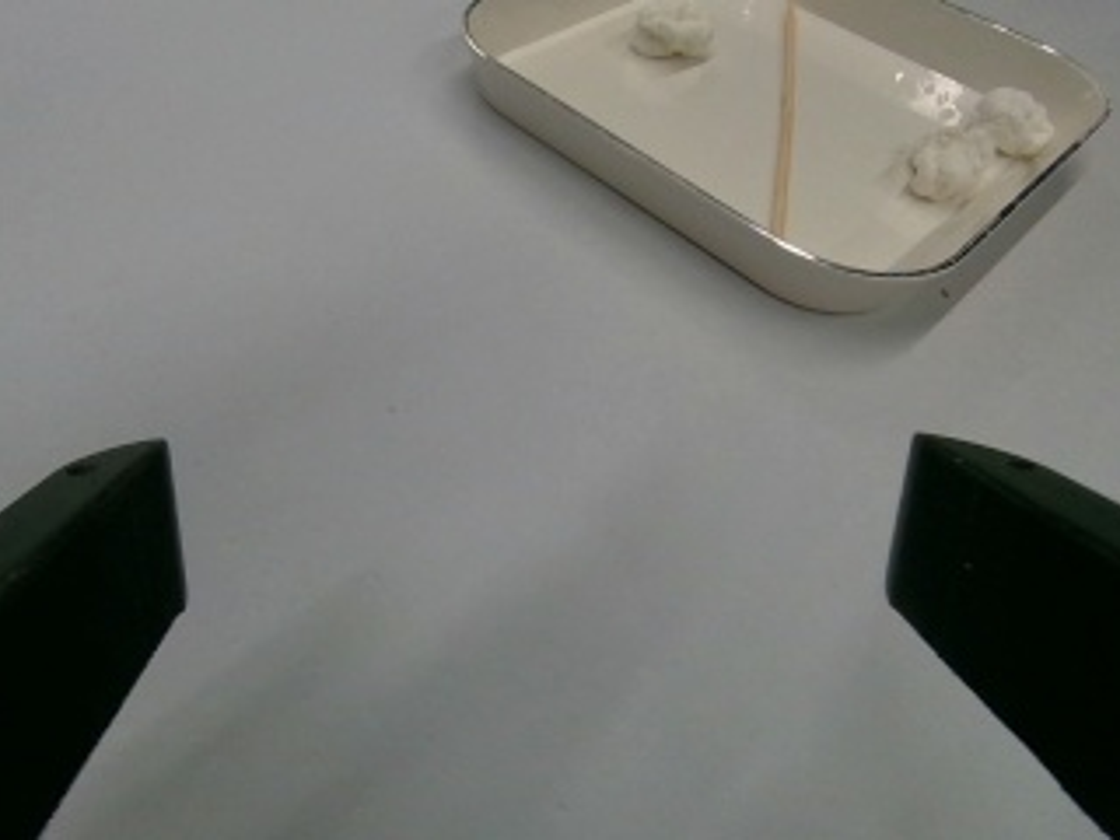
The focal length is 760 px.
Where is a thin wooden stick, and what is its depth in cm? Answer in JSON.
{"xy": [785, 78], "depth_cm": 24.3}
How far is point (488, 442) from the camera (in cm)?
15.2
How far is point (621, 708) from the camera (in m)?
0.12
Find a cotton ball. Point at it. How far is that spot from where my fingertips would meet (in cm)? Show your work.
Where the fingertips would meet: pixel (520, 470), depth ≈ 11.4 cm
Cotton ball: pixel (1009, 117), depth ≈ 21.8 cm
Ahead = object depth - fingertip depth = 21.8 - 11.4 = 10.4 cm
Right of the fingertips ≈ 15.1 cm
Down from the fingertips ≈ -9.5 cm
Straight-line distance = sqrt(ahead^2 + right^2 + down^2) = sqrt(10.4^2 + 15.1^2 + (-9.5)^2) = 20.6 cm
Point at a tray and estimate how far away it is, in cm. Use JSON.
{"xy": [670, 124], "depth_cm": 22.3}
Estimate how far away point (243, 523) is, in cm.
13.8
